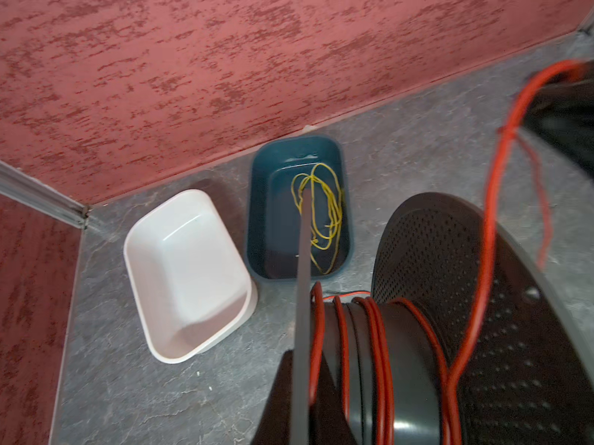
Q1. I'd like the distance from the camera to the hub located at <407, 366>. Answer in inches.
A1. 4.2 in

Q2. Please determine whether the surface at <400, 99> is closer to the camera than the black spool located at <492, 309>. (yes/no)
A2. no

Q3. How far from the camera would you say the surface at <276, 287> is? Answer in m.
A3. 0.415 m

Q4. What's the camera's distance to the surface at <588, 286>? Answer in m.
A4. 0.331 m

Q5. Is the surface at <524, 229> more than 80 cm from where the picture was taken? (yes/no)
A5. no

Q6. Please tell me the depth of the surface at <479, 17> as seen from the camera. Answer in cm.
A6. 44.8 cm

